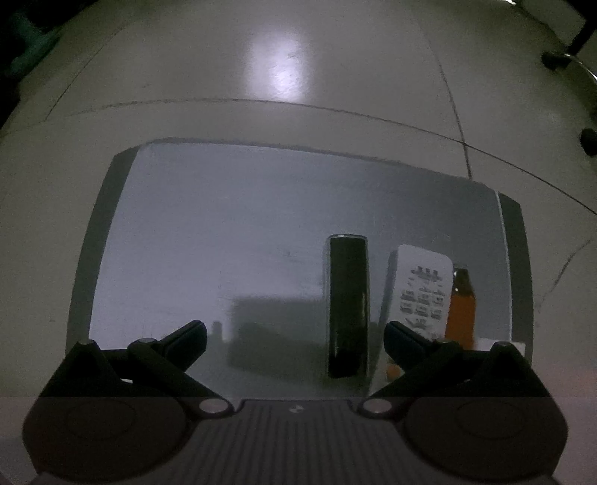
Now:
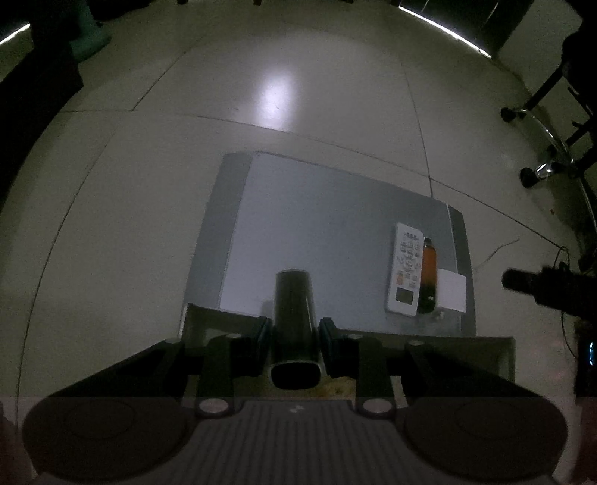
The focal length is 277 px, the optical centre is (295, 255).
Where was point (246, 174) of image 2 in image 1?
[134, 180]
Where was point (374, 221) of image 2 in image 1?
[354, 241]
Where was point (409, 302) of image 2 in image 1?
hidden
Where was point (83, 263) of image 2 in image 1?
out of view
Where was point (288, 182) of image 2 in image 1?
[193, 184]
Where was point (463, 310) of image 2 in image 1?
hidden
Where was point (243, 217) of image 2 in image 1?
[118, 258]
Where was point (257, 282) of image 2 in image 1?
hidden
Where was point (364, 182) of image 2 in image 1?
[339, 163]
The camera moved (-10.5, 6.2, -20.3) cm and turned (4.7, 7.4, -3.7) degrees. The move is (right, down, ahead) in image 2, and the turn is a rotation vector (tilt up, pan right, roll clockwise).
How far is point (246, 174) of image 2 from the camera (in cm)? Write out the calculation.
In image 1: (134, 180)
Lens distortion: too large to triangulate
Depth: about 41.8 cm
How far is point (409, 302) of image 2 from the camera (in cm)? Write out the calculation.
In image 1: hidden, so can't triangulate
Depth: about 36.0 cm
